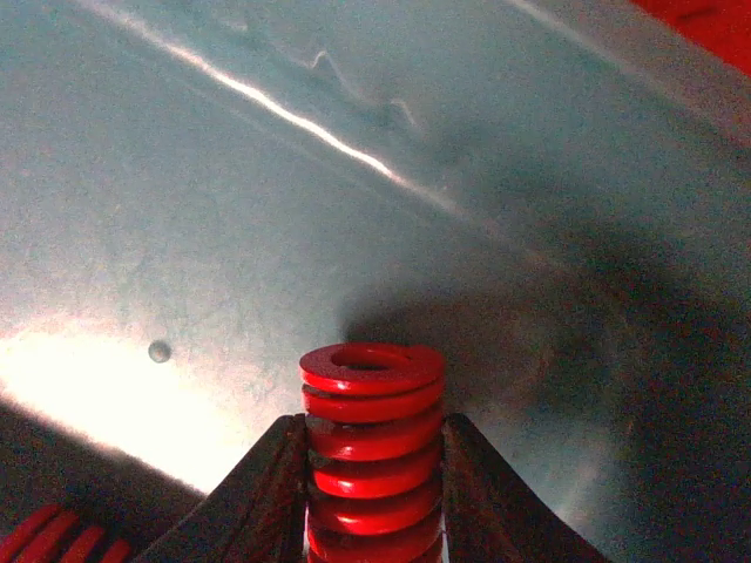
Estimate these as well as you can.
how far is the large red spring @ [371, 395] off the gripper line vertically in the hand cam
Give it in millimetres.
up by 16

